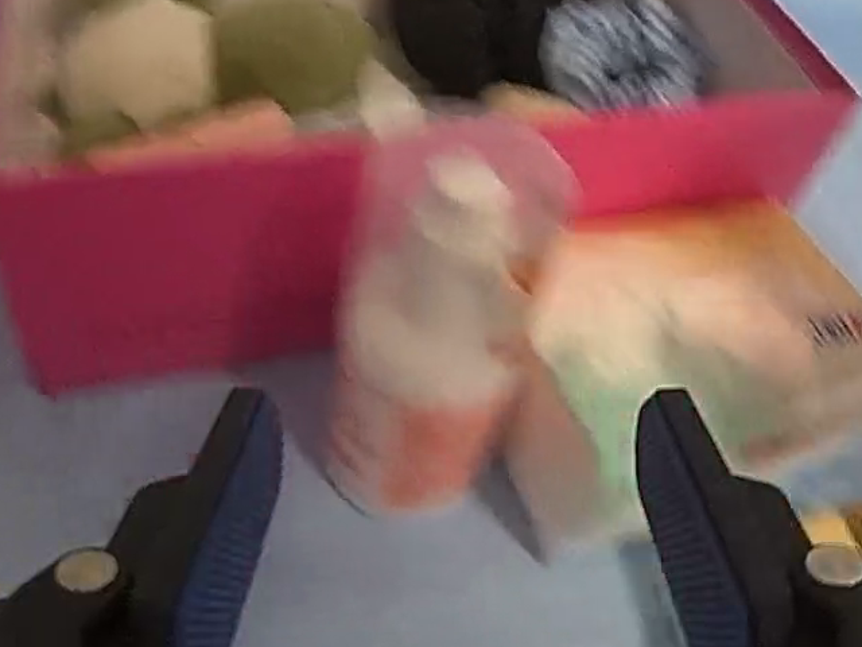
**Question:** in this photo, which way does the pink box @ (x=201, y=258) have to slide to end up at the blue checked scrunchie: right or left?
**Answer:** right

**Question:** To end up at the small bottle, should the pink box @ (x=201, y=258) be nudged left or right?
**Answer:** right

**Question:** Compared with 7 centimetres, is the small bottle wider?
**Answer:** no

**Question:** Using the small bottle as the origin, is the blue checked scrunchie up or down along the image's vertical axis?
**Answer:** up

**Question:** Up or down: where is the blue checked scrunchie in the image relative to the pink box @ (x=201, y=258)?
**Answer:** up

**Question:** Measured from the camera, is the blue checked scrunchie closer or farther than the small bottle?
**Answer:** farther

**Question:** If the robot picked up the blue checked scrunchie and set it down at the pink box @ (x=201, y=258), would the object move farther from the camera or closer to the camera?
**Answer:** closer

